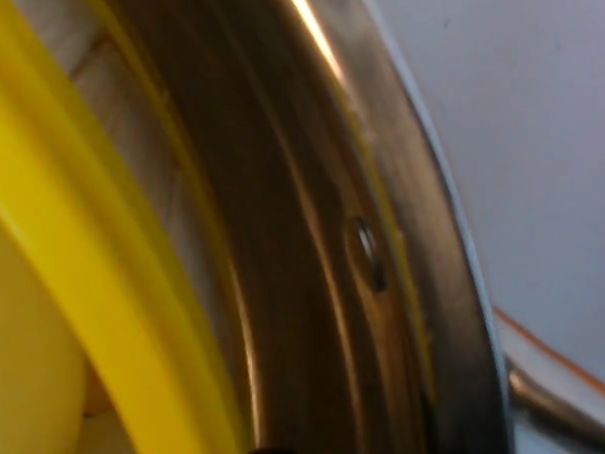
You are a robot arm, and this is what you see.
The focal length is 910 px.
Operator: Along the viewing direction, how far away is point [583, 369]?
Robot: around 17.5 cm
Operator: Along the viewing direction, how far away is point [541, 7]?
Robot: around 16.6 cm
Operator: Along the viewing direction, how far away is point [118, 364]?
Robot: around 7.1 cm
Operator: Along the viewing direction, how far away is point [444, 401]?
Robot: around 10.2 cm
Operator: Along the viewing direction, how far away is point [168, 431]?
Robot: around 7.4 cm
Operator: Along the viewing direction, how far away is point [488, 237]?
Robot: around 17.2 cm
